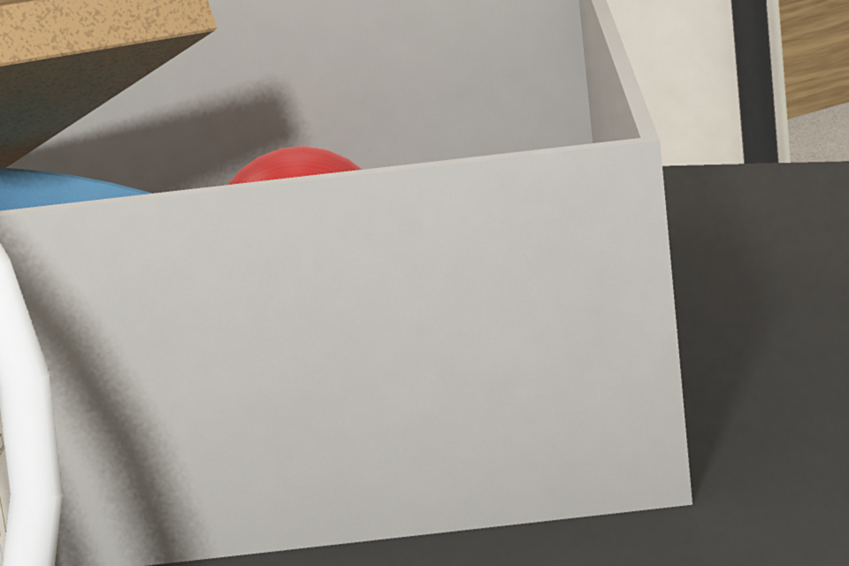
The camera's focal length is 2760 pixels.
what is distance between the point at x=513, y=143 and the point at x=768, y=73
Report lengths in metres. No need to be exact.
1.06 m
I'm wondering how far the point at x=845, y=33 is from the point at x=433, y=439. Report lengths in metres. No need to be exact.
3.98 m
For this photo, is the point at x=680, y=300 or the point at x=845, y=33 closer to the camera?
the point at x=680, y=300
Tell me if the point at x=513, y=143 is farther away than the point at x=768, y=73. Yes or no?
no
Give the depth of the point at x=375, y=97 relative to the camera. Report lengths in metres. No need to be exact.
1.13 m
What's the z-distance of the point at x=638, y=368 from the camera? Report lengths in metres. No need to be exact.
0.86 m
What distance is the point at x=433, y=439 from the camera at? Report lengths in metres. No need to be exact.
0.86 m
